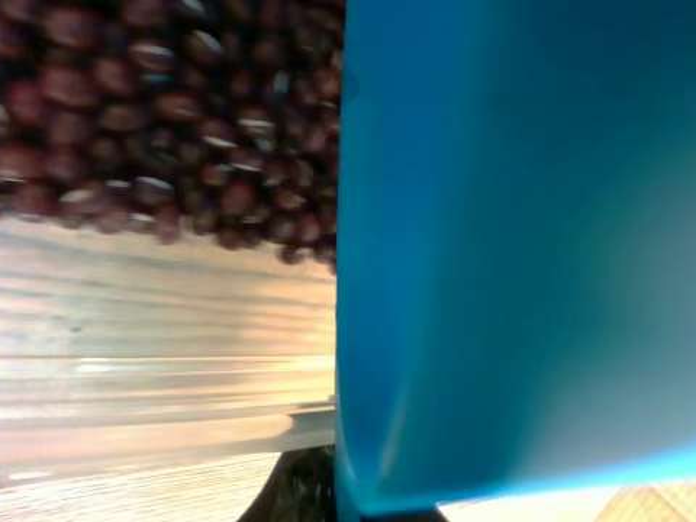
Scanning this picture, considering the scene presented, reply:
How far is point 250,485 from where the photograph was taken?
0.194 metres

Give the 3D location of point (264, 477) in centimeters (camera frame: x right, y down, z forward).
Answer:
(-3.5, 9.0, 19.6)

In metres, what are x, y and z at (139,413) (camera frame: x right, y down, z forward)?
(-0.066, 0.049, 0.150)

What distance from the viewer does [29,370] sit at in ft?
0.414

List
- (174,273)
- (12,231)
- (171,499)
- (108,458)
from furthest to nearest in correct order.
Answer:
(171,499) > (108,458) > (174,273) > (12,231)

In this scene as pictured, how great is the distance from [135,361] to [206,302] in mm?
27

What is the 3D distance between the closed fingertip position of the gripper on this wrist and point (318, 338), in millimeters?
75

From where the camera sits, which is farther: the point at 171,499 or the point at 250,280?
the point at 171,499

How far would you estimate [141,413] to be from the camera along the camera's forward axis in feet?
0.494

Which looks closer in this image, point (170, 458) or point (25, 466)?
point (25, 466)

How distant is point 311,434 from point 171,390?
0.068 metres

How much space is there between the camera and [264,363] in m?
0.164

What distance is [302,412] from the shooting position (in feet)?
0.613

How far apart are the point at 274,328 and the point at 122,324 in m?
0.047

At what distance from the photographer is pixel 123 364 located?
13.9 centimetres

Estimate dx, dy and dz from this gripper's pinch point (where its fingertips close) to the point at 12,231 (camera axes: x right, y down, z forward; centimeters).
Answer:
(-7.8, -4.1, 1.3)

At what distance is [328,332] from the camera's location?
0.170m

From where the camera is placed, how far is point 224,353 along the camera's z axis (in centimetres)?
15.3

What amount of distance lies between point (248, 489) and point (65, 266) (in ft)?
0.411

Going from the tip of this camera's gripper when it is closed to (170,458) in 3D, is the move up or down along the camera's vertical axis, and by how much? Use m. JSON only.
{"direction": "down", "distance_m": 0.035}

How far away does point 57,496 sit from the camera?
5.96 inches

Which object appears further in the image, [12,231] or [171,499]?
[171,499]

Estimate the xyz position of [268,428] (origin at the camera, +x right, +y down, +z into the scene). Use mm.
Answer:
(-30, 65, 182)

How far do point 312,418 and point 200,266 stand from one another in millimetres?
89

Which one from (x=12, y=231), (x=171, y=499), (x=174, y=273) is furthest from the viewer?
(x=171, y=499)
